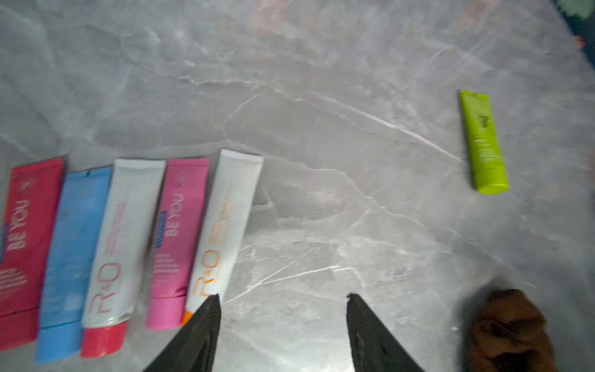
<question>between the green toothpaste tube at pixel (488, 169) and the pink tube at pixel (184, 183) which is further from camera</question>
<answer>That would be the green toothpaste tube.</answer>
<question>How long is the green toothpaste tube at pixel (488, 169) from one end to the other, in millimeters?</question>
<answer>close to 146 millimeters</answer>
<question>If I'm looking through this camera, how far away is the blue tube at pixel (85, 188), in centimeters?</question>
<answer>It's roughly 19.4 centimeters from the lens.</answer>
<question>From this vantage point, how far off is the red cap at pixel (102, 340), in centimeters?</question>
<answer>About 15.8 centimeters.</answer>
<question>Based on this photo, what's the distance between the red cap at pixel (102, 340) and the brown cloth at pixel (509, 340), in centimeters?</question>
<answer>Just about 37.9 centimeters.</answer>
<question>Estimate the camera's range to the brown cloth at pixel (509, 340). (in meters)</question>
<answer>Its depth is about 0.216 meters.</answer>
